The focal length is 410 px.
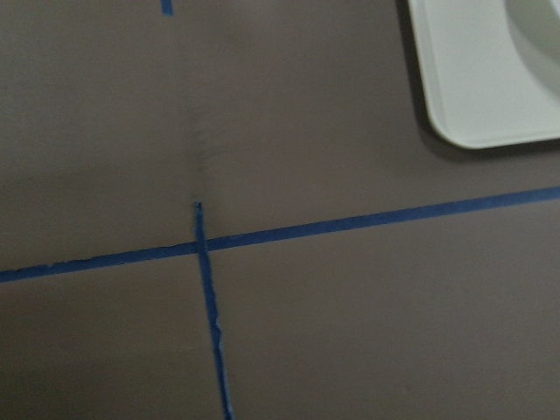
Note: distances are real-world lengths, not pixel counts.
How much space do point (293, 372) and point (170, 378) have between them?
0.332ft

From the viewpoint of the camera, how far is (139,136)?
34.8 cm

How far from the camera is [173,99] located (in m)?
0.35

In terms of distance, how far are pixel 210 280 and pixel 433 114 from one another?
0.23m

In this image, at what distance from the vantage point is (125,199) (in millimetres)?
346

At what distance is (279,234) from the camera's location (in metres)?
0.34

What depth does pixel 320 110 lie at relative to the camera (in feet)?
1.10

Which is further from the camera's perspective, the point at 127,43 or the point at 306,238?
the point at 127,43

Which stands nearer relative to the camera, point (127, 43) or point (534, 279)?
point (534, 279)

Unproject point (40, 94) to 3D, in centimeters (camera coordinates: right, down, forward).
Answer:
(-21.2, -10.5, 35.9)

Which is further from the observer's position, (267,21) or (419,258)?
(267,21)

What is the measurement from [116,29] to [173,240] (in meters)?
0.19

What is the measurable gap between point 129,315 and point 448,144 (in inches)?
11.68

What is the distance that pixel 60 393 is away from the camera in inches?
13.38

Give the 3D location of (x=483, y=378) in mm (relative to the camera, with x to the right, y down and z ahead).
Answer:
(157, 128, 314)

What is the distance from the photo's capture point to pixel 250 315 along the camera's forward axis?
13.02 inches

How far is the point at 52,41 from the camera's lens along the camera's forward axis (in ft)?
1.19

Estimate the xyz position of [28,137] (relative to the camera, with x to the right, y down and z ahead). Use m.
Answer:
(-0.223, -0.066, 0.359)

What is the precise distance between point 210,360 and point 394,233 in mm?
181

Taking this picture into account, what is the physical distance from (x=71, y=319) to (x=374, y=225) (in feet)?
0.87

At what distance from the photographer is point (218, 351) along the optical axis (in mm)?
331
